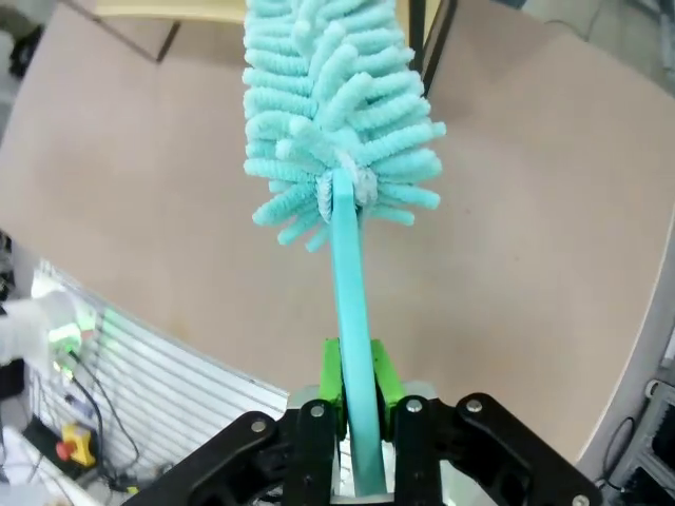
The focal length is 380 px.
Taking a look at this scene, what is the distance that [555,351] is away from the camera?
0.416 meters

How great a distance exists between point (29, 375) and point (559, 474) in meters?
1.141

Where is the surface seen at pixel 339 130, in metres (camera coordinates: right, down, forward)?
(0.000, -0.047, 0.132)

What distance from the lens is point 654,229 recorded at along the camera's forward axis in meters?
0.385

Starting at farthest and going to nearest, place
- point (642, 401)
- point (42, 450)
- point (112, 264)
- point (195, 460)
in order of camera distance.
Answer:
point (642, 401) > point (42, 450) > point (112, 264) > point (195, 460)

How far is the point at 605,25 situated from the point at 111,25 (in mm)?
1675

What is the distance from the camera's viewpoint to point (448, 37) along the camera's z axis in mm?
421

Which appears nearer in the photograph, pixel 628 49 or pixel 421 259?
pixel 421 259

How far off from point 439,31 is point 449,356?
1.369 feet

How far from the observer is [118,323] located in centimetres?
67.1

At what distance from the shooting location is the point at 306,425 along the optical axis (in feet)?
0.316

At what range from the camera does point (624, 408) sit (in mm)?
1176

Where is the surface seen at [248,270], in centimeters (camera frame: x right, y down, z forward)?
(-11.4, 1.3, 47.4)

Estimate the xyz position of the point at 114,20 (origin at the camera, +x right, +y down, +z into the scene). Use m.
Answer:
(-0.405, -0.434, 0.503)

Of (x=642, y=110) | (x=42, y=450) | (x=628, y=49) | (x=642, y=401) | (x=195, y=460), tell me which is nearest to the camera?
(x=195, y=460)

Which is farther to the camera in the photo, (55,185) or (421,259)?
(55,185)

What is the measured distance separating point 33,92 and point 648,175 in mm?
1082

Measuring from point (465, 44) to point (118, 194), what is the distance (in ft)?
1.757

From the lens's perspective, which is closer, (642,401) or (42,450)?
(42,450)

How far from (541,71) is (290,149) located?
44.4 centimetres

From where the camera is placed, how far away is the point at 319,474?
0.078 meters

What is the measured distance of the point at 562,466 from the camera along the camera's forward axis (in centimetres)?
6.9

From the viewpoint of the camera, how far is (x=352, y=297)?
122 mm
